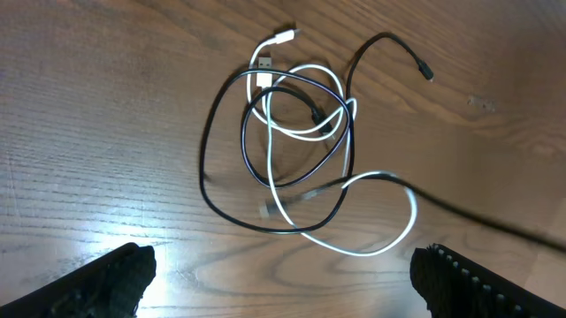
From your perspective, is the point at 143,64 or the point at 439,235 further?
the point at 439,235

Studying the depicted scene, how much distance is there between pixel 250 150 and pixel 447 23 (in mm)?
301

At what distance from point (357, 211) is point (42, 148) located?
1.087ft

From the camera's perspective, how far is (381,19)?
1.024 ft

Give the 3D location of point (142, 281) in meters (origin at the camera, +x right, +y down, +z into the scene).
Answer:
(-0.043, 0.037, 0.086)

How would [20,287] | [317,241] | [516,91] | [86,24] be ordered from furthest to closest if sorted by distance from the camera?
[516,91]
[317,241]
[20,287]
[86,24]

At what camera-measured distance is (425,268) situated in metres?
0.085

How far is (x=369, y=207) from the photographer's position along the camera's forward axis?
1.273 ft

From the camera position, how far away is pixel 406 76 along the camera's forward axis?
352mm

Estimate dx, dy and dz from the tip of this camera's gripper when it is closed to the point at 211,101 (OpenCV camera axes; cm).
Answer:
(-6.3, -8.5, 15.7)

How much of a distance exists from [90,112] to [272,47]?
15.9 centimetres

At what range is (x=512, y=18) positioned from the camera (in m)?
0.420

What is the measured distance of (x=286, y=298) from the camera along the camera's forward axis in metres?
0.364

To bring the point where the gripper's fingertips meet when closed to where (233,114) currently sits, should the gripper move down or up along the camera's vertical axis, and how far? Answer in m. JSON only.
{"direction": "up", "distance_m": 0.075}

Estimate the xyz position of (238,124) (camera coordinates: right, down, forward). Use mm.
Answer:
(-44, -32, 270)

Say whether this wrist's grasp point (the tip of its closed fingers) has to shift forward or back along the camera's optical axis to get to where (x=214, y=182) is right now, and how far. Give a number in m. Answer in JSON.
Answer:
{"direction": "forward", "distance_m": 0.180}

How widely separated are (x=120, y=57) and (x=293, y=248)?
0.262 metres

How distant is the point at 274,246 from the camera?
0.331 meters

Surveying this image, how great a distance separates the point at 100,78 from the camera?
211 mm

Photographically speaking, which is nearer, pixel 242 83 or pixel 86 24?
pixel 86 24

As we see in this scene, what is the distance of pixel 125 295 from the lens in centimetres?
7.7

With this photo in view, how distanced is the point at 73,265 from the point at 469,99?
0.521m

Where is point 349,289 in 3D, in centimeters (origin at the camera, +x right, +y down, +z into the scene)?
(9.5, 19.1, 41.9)

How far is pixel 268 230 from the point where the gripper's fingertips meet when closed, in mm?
228

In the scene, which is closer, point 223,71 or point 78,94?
point 78,94

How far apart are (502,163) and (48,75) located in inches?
25.97

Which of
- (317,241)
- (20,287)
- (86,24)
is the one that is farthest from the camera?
(317,241)
